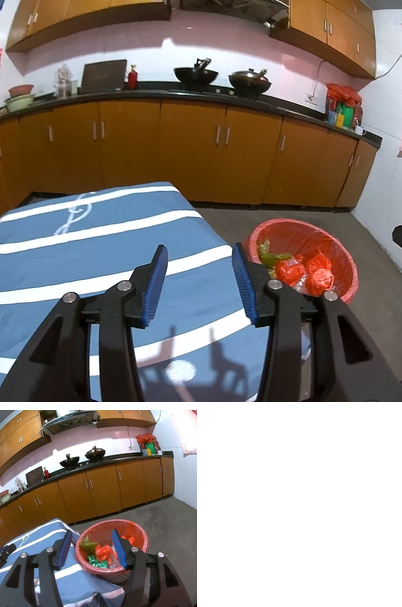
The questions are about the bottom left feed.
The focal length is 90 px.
point-to-point distance the green foil scrap at pixel (97, 562)–the yellow-green wrapper at pixel (87, 543): 9 centimetres
more distant of the green foil scrap at pixel (97, 562) / pixel (125, 512): pixel (125, 512)
the red liner at pixel (138, 531) to pixel (105, 447) dist: 160 centimetres
lens-to-yellow-green wrapper at pixel (87, 543) distance: 35 centimetres
range to the red liner at pixel (138, 531): 36 centimetres
